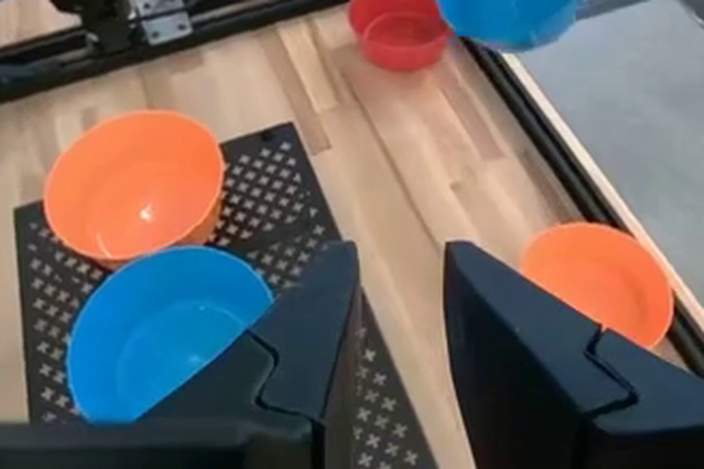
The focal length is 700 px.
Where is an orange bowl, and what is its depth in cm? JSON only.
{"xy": [135, 176], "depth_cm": 51.0}
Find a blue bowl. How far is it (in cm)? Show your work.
Location: (170, 311)
Opposite edges: (70, 392), (236, 257)
Size in the image = √((236 - 70)² + (392 - 257)²) = 214 px
Physical size ≈ 11.9 cm
Depth = focal length · physical size / size in the image = 700 · 11.9 / 214 = 38.9 cm
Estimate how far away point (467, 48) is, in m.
0.774
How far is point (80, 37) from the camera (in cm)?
80.9
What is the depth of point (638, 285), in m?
0.560
